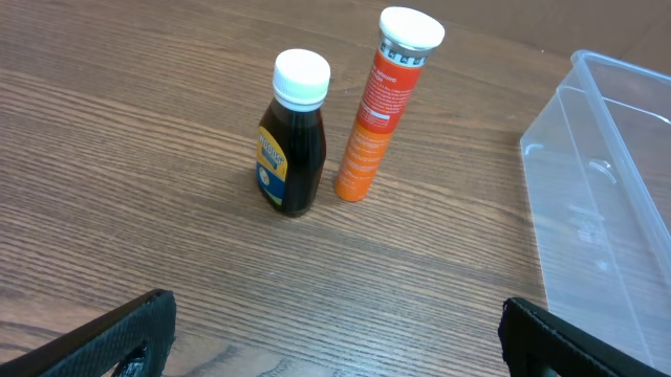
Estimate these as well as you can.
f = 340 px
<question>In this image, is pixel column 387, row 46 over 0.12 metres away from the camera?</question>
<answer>Yes</answer>
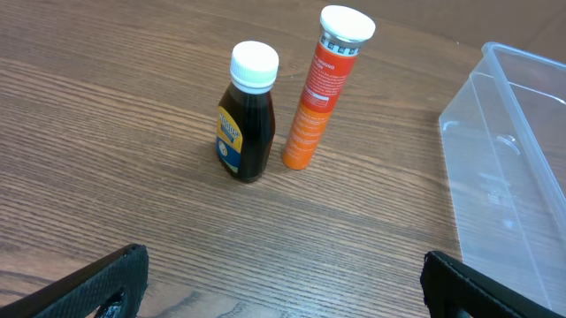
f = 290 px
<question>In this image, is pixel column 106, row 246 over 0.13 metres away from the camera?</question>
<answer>Yes</answer>
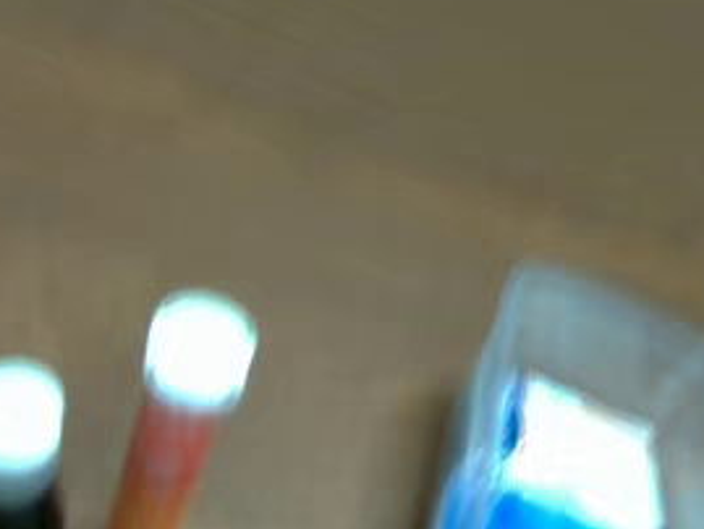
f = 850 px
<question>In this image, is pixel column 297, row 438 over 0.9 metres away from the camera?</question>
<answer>No</answer>
